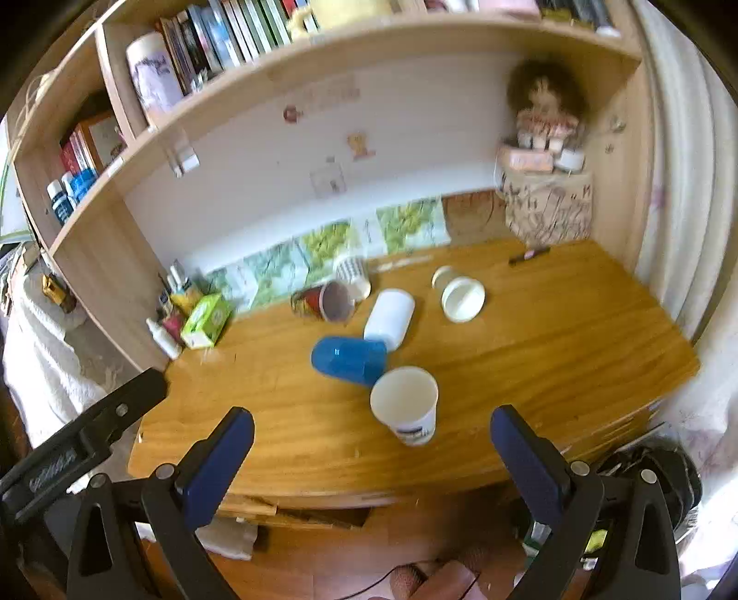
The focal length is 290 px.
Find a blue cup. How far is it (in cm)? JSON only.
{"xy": [349, 359], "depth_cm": 38.4}
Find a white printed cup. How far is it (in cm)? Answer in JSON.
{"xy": [403, 399], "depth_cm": 28.8}
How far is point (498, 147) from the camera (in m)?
0.50
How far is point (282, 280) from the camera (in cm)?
71.0
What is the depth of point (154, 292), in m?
0.61
